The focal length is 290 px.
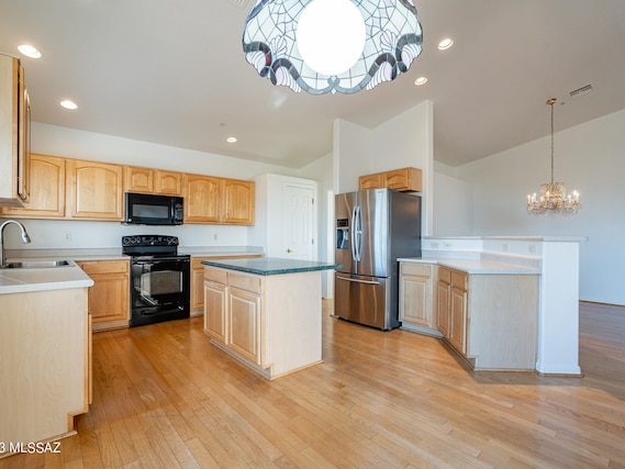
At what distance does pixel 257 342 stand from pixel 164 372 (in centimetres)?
86

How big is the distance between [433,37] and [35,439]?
434 cm

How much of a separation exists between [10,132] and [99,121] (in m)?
2.64

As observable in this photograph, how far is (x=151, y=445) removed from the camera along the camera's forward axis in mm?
1637

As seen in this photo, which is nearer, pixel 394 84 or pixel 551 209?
pixel 394 84

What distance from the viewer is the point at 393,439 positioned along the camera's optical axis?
5.52 feet

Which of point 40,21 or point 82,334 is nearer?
point 82,334

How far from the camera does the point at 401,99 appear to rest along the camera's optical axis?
4026 millimetres

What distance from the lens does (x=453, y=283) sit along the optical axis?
3.01 m

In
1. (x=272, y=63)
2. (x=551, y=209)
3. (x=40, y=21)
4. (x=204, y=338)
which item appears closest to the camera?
(x=272, y=63)

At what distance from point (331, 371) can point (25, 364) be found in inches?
79.6

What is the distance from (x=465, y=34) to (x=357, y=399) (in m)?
3.58

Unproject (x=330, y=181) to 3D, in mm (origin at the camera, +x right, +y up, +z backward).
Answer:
(335, 1001, -5581)

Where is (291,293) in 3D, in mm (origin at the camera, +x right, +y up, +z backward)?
(-181, -515, -2569)

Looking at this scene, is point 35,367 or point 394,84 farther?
point 394,84

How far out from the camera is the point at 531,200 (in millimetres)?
5190

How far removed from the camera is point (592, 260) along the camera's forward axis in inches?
213

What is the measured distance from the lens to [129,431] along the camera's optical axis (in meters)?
1.76

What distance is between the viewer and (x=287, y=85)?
68.8 inches

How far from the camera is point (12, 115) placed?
1576 mm

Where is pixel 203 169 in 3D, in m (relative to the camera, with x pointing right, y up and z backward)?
(-1.84, 1.10, -5.01)

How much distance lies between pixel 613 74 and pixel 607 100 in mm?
960

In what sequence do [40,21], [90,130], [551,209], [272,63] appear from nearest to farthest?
[272,63] → [40,21] → [90,130] → [551,209]
